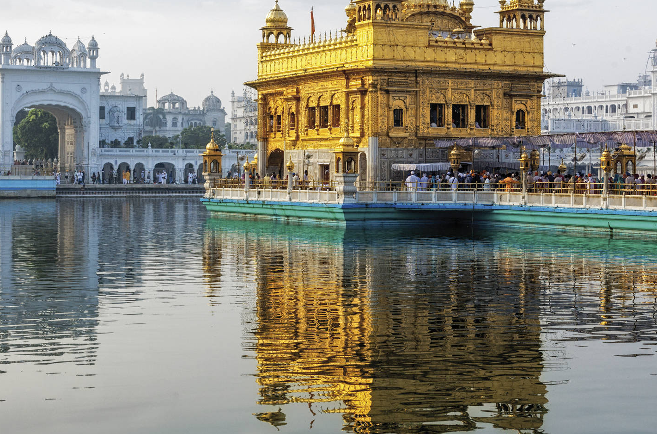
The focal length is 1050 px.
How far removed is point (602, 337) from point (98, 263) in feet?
44.0

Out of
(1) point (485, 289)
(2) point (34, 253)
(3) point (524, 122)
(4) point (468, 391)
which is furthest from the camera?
(3) point (524, 122)

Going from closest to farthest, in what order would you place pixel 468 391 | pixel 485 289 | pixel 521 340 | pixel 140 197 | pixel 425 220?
pixel 468 391, pixel 521 340, pixel 485 289, pixel 425 220, pixel 140 197

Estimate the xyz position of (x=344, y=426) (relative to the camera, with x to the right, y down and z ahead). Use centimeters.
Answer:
(14, 180, 908)

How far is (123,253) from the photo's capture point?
86.5 ft

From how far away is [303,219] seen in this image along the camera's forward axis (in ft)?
120

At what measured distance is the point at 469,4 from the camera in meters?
44.6

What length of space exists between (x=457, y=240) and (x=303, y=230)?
247 inches

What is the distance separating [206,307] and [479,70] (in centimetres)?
2588

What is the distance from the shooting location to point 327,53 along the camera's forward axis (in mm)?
41382

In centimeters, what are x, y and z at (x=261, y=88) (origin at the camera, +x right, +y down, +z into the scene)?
(-295, -567, 4639)

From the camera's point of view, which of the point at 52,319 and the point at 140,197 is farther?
the point at 140,197

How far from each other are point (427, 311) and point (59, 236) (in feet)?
63.8

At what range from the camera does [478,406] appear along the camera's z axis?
381 inches

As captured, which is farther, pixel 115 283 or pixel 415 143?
pixel 415 143

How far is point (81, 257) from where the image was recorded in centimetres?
2514

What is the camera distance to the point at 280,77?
44202 mm

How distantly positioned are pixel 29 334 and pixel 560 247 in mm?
16508

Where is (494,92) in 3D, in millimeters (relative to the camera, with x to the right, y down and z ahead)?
(6463, -4840, 40924)

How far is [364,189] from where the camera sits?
37.2 meters

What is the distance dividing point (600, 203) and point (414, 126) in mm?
11366

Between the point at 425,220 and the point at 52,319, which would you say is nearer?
the point at 52,319

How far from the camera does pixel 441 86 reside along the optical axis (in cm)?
3992
